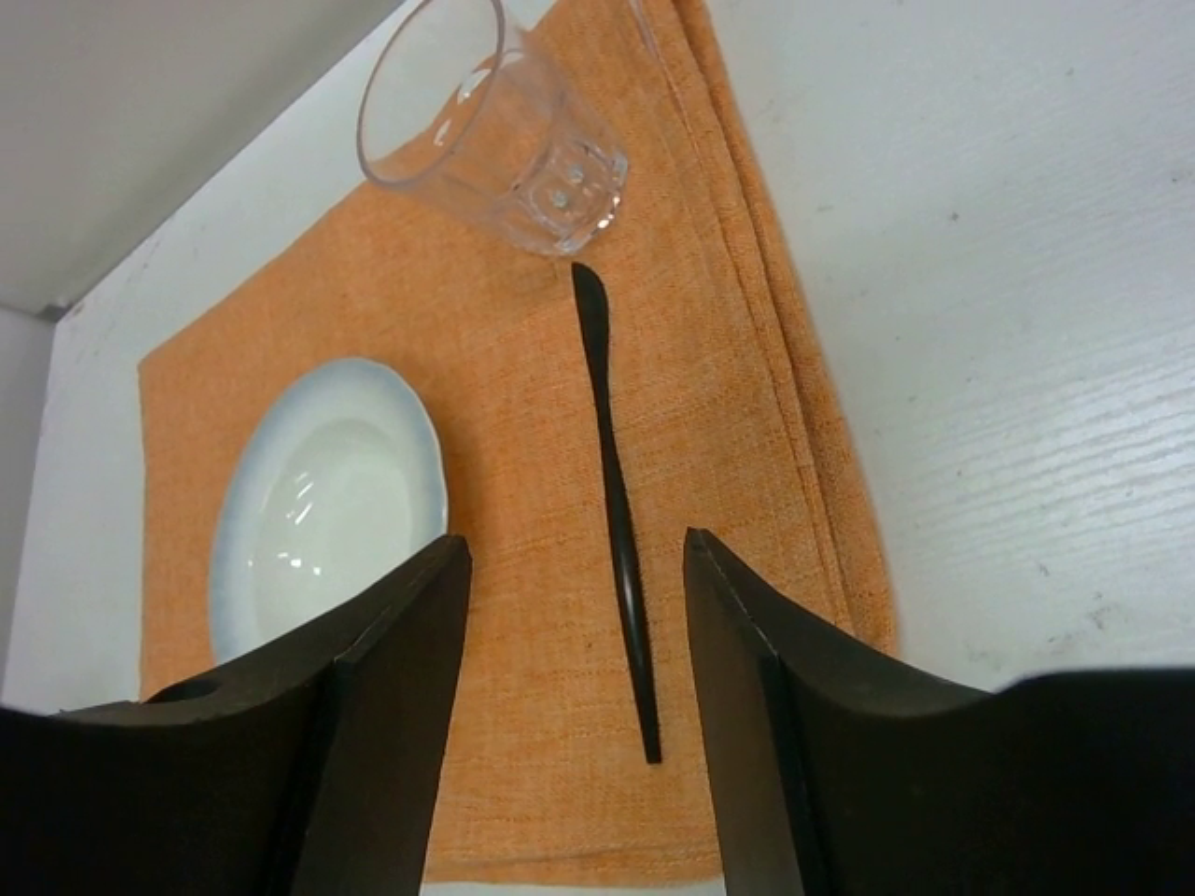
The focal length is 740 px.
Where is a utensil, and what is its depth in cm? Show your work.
Pixel: (615, 486)
Opposite edges: (586, 266), (657, 765)
Apparent size = sqrt((657 - 586)^2 + (765 - 266)^2) = 504 px
Physical size ≈ 20.4 cm
Depth = focal length * physical size / apparent size = 740 * 20.4 / 504 = 30.0 cm
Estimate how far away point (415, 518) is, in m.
0.32
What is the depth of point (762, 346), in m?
0.26
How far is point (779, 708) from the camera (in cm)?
7.0
